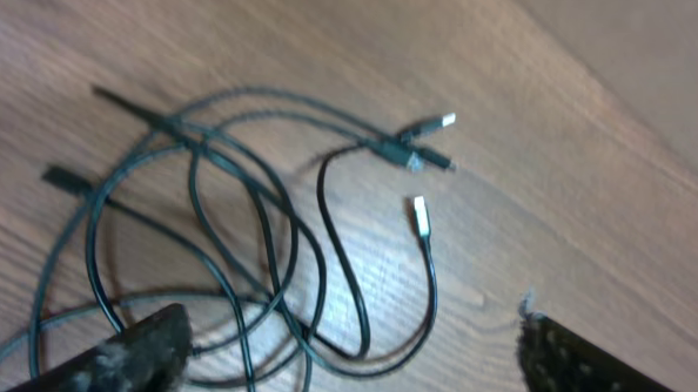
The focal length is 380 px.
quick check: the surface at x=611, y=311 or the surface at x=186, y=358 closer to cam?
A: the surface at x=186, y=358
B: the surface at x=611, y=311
A
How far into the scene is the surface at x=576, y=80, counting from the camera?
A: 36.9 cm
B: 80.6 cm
A
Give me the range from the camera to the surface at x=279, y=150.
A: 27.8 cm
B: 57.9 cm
A
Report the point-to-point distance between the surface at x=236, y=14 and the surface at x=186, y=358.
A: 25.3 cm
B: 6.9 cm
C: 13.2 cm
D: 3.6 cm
A
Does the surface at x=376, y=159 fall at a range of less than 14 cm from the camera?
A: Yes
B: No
B
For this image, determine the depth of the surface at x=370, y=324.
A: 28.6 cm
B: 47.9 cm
A
